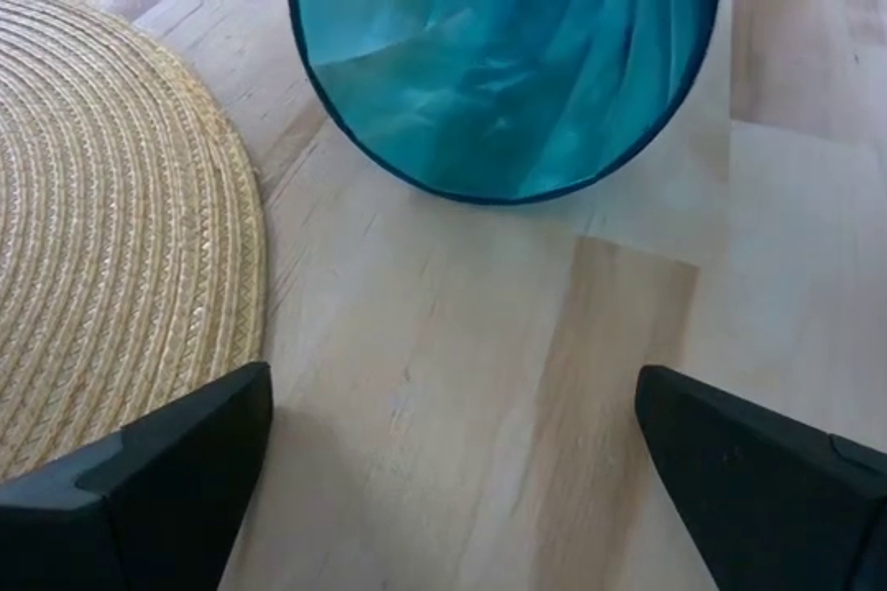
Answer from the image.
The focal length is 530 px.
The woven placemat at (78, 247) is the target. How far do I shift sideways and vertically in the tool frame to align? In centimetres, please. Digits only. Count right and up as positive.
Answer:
[-9.9, 2.1]
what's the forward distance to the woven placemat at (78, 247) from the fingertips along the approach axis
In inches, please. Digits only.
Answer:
1.5
